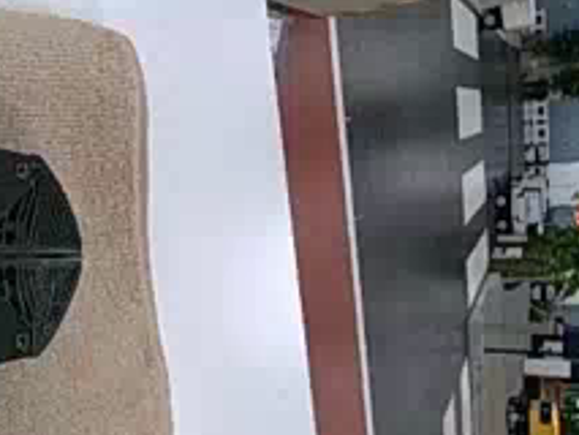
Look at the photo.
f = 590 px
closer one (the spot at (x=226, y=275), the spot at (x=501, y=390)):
the spot at (x=226, y=275)
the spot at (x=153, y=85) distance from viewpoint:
311 mm
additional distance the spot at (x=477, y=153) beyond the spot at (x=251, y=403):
6972 mm
